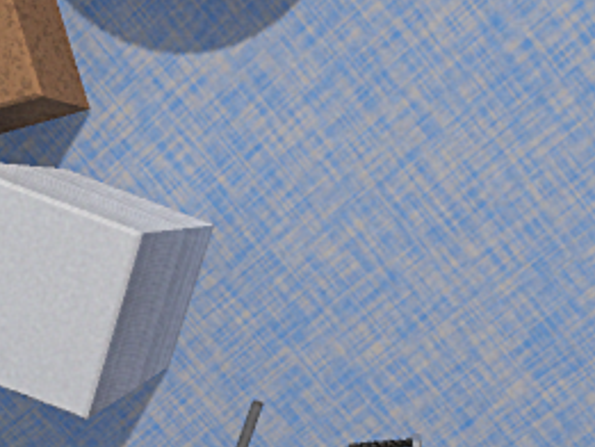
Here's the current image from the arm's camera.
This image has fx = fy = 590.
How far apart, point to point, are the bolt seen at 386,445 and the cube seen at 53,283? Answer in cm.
About 9.0 centimeters
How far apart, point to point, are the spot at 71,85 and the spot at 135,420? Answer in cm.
About 9.1 centimeters
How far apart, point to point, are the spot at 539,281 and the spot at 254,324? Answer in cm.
About 7.7 centimeters
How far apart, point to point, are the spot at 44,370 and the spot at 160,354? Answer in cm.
About 3.3 centimeters
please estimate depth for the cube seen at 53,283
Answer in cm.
About 12.7 centimeters
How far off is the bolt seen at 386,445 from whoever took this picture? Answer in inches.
About 6.0 inches
